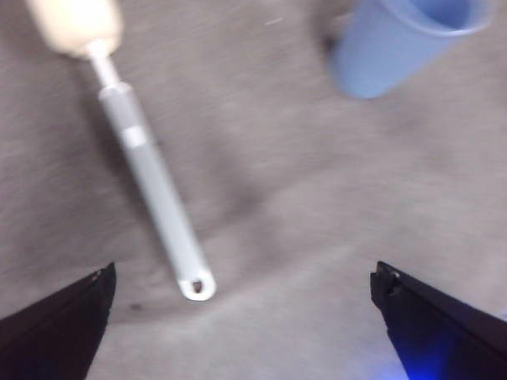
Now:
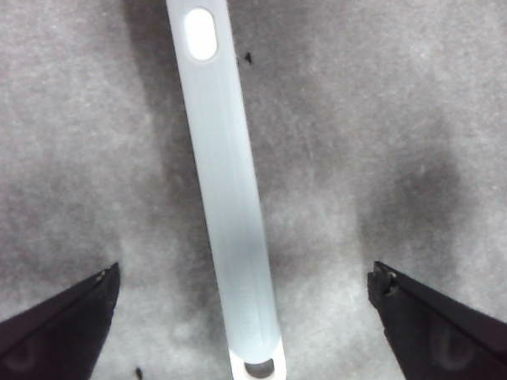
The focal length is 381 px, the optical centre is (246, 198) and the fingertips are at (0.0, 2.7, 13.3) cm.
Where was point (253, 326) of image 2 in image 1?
[188, 260]
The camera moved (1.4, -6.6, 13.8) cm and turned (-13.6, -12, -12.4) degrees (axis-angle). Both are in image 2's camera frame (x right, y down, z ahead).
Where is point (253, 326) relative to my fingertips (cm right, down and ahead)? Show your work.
Match in image 1: (188, 260)
Lens distortion: small
Corrected for the turn = (188, 260) rotated by (13.6, 12, 12.4) degrees = (266, 164)
Parallax in y = 164 - 326 = -162 px
Pixels from centre = 164 - 198 = -34 px
Depth = (focal length * move down - pixels from centre * move ahead) / parallax = (381 * (-6.6) - (-34) * 13.8) / (-162) = (-2514.6 - (-469.2)) / (-162) = -2045.4 / (-162) = 12.6 cm
Right of the camera = (x - centre x) * depth / focal length = (253 - 246) * 12.6 / 381 = 0.2 cm
Down from the camera = (y - centre y) * depth / focal length = (326 - 198) * 12.6 / 381 = 4.2 cm
From the fingertips = (right, down, depth) - fingertips = (0.2, 4.2, 12.6) - (0.0, 2.7, 13.3) = (0.2, 1.5, -0.7) cm
Between the fingers? maybe
